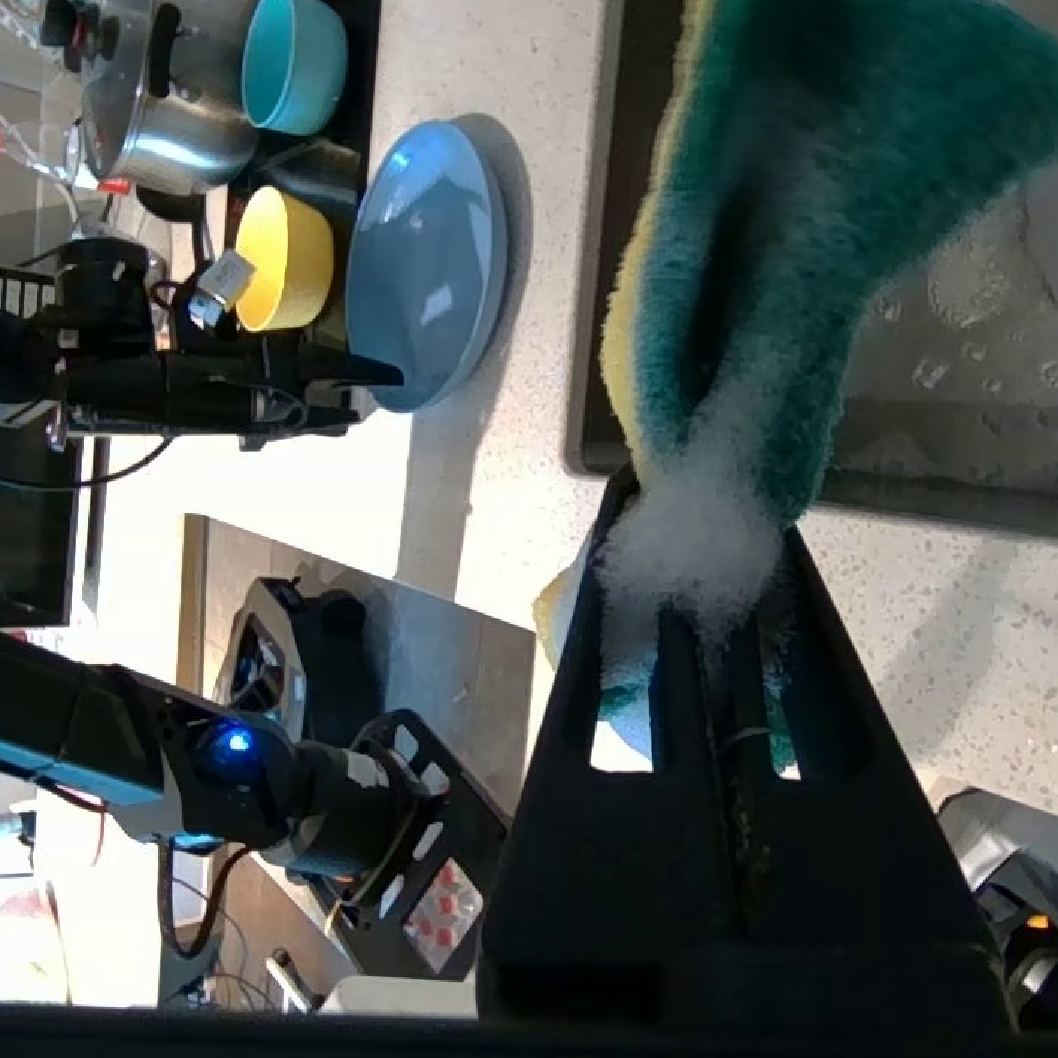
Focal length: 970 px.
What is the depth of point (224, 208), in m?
1.02
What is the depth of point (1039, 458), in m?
0.58
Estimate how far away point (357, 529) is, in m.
0.80
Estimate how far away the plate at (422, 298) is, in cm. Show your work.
Physical size ≈ 20.0 cm
Edges: (409, 410), (445, 123)
Apparent size = √((445 − 409)² + (410 − 123)²) = 289 px
Distance from the camera = focal length × physical size / apparent size = 970 × 20.0 / 289 = 67.1 cm
